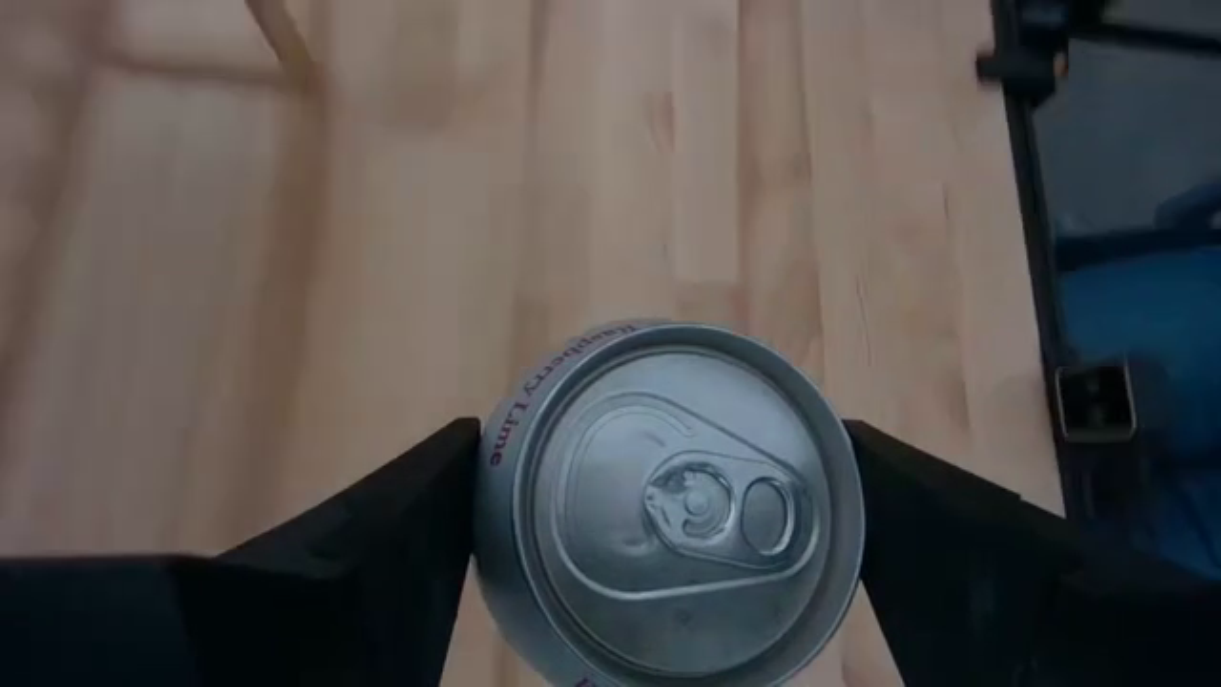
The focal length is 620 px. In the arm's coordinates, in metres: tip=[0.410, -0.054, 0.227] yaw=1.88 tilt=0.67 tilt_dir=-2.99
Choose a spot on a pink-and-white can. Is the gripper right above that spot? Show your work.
Pink-and-white can: pixel (664, 500)
Spot straight below the gripper: (671, 457)
Error right in the image ≈ -0.005 m
Error up in the image ≈ -0.009 m
Image right, in the arm's axes = (cos(yaw), sin(yaw)) = (cos(1.88), sin(1.88)) = (-0.304, 0.953)
Image up, in the arm's axes = (-sin(yaw), cos(yaw)) = (-0.953, -0.304)
Move = error right × image right + error up × image up = -0.005 × (-0.304, 0.953) + (-0.009) × (-0.953, -0.304) = (0.010, -0.002) m
Goal = tip + move = (0.410, -0.054) + (0.010, -0.002) = (0.420, -0.056) m
Distance to move = √(0.010² + (-0.002)²) = 0.010 m
Lined up (within 0.02 m)? 0.010 < 0.02, so yes
